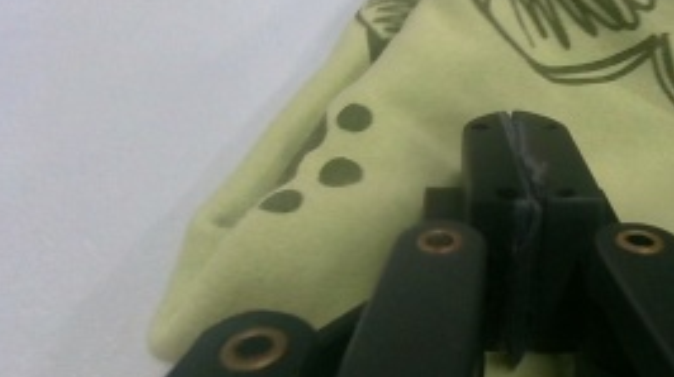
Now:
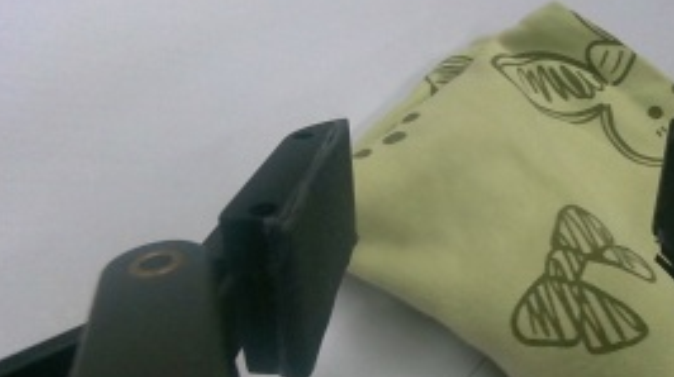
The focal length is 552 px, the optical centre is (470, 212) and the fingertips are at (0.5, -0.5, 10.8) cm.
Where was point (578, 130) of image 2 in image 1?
[616, 93]
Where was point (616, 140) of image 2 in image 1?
out of view
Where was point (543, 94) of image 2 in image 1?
[555, 36]
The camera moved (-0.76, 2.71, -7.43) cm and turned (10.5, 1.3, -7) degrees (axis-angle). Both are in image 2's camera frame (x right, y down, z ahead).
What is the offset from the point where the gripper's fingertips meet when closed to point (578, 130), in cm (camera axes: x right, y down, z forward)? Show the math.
Match in image 1: (616, 93)
Lens distortion: small
Without the rotation = (616, 93) rotated by (-10.5, -1.3, 7) degrees = (607, 213)
Shift in y = 213 - 130 = 83 px
Pixels from centre = 213 - 212 = 1 px
Depth = (focal length * move down - pixels from centre * move ahead) / shift = (552 * 2.71 - 1 * (-7.43)) / 83 = (1495.92 - (-7.43)) / 83 = 1503.35 / 83 = 18.1 cm
Right of the camera = (x - centre x) * depth / focal length = (578 - 470) * 18.1 / 552 = 3.5 cm
Down from the camera = (y - centre y) * depth / focal length = (130 - 212) * 18.1 / 552 = -2.7 cm
From the fingertips = (right, down, depth) - fingertips = (3.5, -2.7, 18.1) - (0.5, -0.5, 10.8) = (3.0, -2.2, 7.3) cm
Is that point where the fingertips would close? no
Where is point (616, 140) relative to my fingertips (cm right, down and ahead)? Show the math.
Match in image 1: out of view, so can't triangulate
Estimated depth ~ 19.2 cm
Right of the camera = (x - centre x) * depth / focal length = (616 - 470) * 19.2 / 552 = 5.1 cm
Down from the camera = (y - centre y) * depth / focal length = (140 - 212) * 19.2 / 552 = -2.5 cm
From the fingertips = (right, down, depth) - fingertips = (5.1, -2.5, 19.2) - (0.5, -0.5, 10.8) = (4.6, -2.0, 8.4) cm
Is that point where the fingertips would close? no
